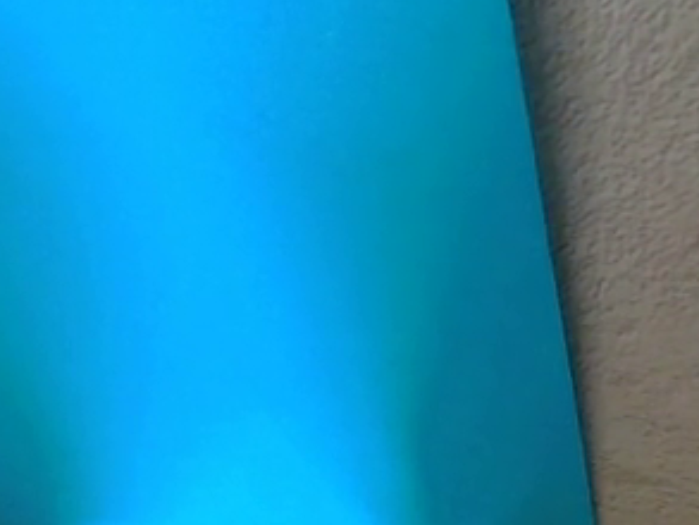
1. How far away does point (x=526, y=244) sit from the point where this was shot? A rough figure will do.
roughly 3 inches
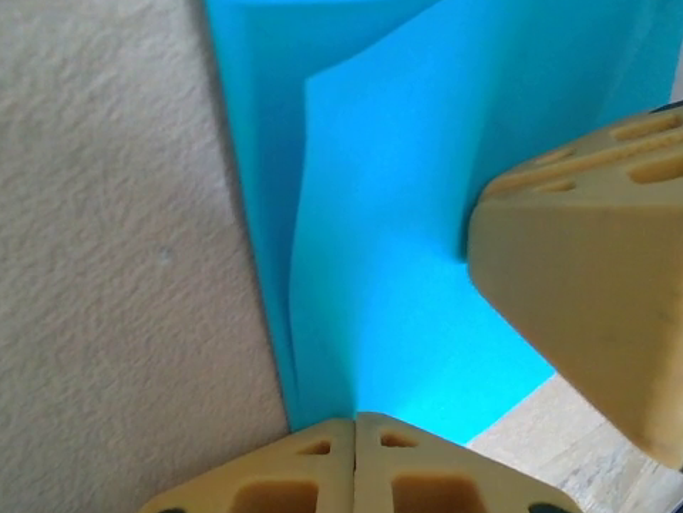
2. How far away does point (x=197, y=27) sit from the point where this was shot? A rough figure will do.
roughly 2 inches
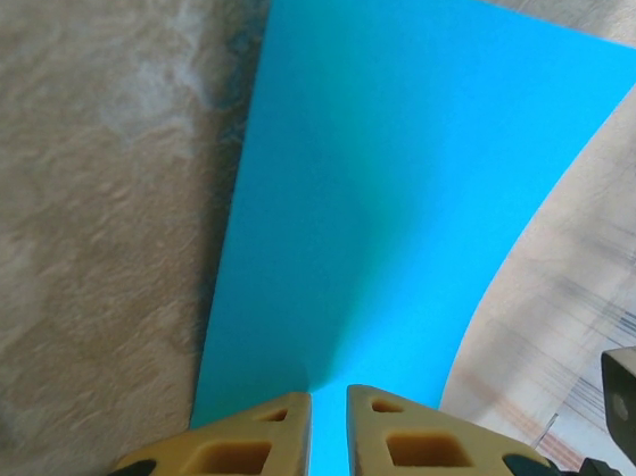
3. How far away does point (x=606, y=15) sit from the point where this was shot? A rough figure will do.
roughly 4 inches
